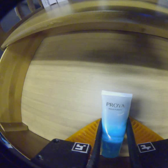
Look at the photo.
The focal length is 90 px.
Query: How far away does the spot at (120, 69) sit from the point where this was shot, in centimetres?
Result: 16.3
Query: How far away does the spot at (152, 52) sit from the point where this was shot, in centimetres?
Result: 14.7
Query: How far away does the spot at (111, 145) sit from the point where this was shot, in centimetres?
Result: 10.5
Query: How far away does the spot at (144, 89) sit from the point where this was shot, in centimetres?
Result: 13.9
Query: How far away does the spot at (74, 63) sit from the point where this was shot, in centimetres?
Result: 19.5
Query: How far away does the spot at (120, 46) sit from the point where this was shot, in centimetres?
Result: 17.2
